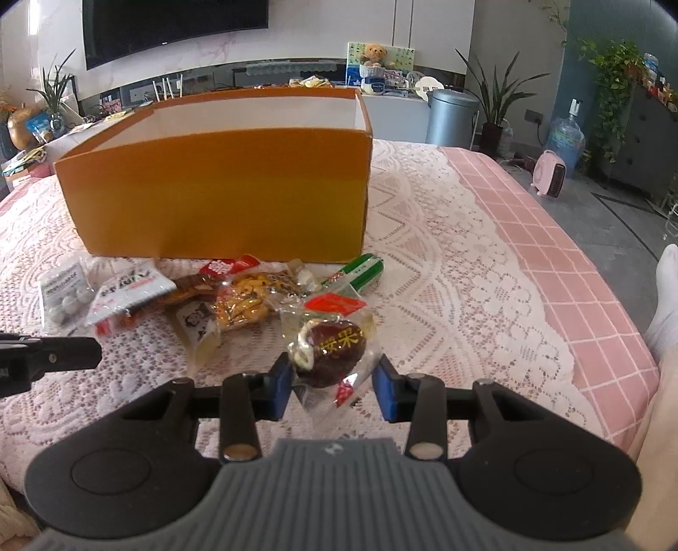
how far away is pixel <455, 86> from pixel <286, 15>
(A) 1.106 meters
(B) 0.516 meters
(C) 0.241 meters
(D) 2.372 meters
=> A
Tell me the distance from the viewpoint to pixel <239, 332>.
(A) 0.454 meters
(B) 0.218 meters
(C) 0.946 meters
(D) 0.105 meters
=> B
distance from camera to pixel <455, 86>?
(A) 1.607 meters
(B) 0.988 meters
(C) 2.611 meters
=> A
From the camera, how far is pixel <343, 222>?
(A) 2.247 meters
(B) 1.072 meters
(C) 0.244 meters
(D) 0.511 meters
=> C
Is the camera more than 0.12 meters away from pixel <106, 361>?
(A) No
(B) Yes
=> B
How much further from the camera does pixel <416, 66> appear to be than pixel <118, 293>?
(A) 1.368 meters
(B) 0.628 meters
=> A
